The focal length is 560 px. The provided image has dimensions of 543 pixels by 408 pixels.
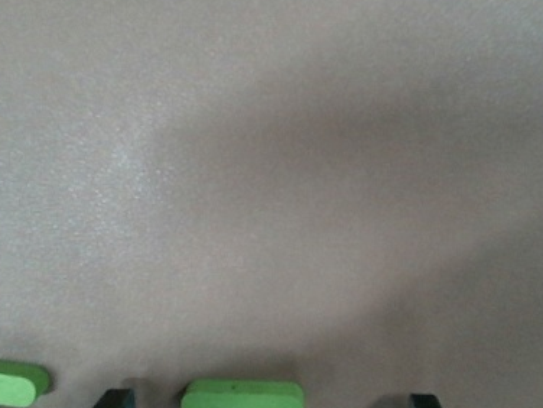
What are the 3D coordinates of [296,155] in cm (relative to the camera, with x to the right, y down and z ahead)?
(0.7, -1.3, 14.9)

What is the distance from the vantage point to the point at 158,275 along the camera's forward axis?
0.154 meters

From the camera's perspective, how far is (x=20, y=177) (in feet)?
0.503

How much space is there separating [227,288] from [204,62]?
0.197 feet

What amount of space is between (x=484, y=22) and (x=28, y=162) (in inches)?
4.97

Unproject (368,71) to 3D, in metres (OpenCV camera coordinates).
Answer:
(0.026, -0.035, 0.146)

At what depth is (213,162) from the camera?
0.150 m

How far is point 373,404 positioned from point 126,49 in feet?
0.383

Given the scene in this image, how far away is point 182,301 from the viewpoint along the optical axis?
154 mm

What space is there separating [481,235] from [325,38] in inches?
2.64

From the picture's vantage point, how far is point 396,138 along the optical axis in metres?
0.147

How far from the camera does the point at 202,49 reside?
0.148m

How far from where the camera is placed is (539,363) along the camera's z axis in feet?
0.493

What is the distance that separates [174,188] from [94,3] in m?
0.052

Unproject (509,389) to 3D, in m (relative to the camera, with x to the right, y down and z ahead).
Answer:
(0.067, 0.052, 0.151)

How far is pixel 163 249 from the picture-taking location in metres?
0.153

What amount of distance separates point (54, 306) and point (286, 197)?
7.0 centimetres

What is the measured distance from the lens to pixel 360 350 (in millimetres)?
152
